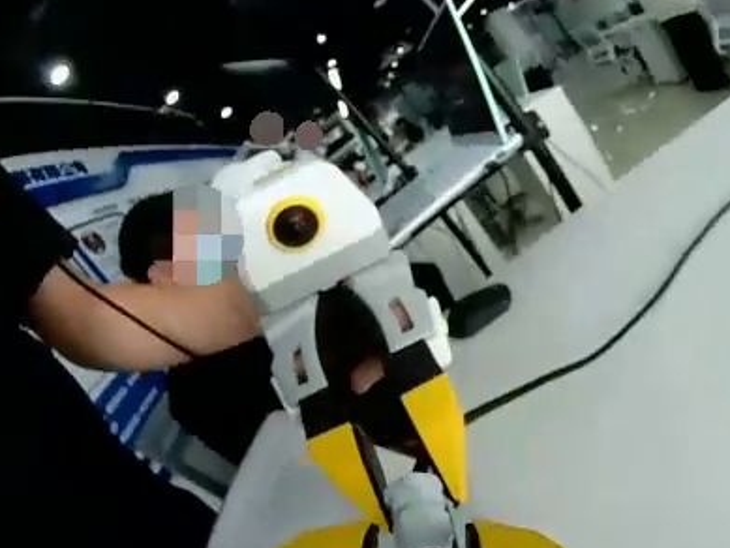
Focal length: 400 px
Does pixel 563,310 sit beyond the 290 mm mark from the camera? -> Yes
Find the depth of pixel 212,119. -> 3405 mm
Distance of pixel 618,340 from the lens? -> 308 mm
Tell me the distance between the camera and pixel 620,243. -> 420 mm
Which object, pixel 558,365 or pixel 231,535, has more distance to the camera? -> Pixel 558,365
